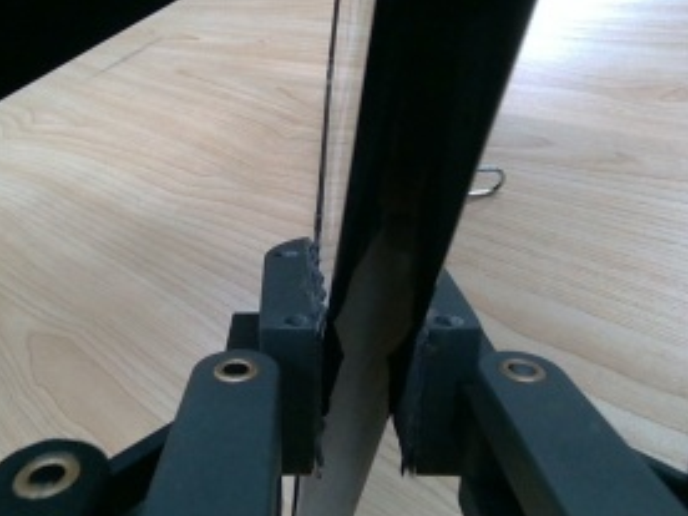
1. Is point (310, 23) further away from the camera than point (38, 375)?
Yes
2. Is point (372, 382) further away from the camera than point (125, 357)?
No
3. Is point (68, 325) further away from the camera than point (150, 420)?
Yes
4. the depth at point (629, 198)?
About 23.6 centimetres
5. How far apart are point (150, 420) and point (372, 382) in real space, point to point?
About 14.8 centimetres
